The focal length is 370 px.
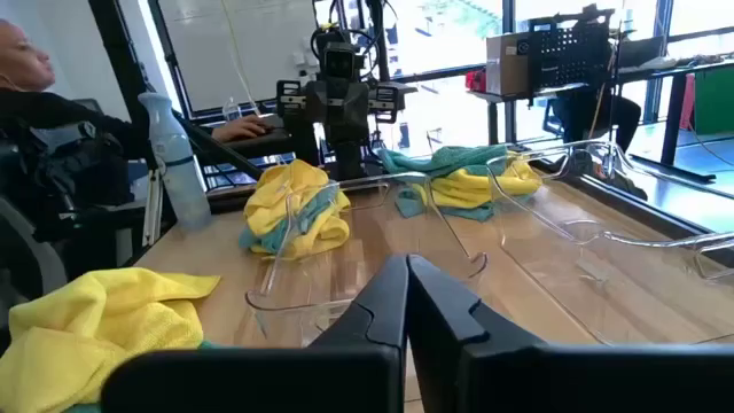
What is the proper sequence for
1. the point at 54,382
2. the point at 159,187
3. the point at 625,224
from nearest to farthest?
the point at 54,382, the point at 625,224, the point at 159,187

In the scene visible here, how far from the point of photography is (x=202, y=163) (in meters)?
0.779

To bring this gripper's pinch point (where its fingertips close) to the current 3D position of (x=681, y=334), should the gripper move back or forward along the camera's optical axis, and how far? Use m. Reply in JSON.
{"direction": "forward", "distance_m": 0.196}

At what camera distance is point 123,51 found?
0.657 metres

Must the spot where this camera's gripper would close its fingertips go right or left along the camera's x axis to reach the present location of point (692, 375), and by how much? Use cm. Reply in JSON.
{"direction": "right", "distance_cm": 1.9}

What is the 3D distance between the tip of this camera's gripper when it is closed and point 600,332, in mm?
297

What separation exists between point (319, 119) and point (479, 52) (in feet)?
8.008

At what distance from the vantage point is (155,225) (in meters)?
0.671

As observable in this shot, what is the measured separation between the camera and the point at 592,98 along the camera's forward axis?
2.233 metres

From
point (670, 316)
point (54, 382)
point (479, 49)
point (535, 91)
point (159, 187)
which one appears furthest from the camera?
point (479, 49)

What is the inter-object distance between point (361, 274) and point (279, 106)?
289 millimetres

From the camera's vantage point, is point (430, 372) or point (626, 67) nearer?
point (430, 372)

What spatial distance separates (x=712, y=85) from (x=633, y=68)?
94.6 centimetres

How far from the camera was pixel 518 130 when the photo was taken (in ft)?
8.967

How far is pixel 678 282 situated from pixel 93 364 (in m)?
0.538

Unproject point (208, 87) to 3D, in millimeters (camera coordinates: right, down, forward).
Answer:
(-1006, -735, 2266)

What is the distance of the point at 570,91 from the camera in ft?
6.505

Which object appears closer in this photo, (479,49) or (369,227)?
(369,227)

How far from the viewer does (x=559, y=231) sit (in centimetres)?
49.4

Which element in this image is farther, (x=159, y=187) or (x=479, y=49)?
(x=479, y=49)

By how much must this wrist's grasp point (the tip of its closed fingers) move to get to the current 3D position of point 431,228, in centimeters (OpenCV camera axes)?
(7.8, 1.3, 44.6)

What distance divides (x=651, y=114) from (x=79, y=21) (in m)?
4.152

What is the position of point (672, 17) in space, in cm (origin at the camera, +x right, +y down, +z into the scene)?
(202.2, -128.1, 248.6)

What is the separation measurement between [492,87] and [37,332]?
2.088 metres

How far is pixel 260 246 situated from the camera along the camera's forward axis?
55.5 centimetres

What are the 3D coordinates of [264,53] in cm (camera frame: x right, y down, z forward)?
(-64.5, -92.0, 220.9)

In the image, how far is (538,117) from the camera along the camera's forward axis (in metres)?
2.717
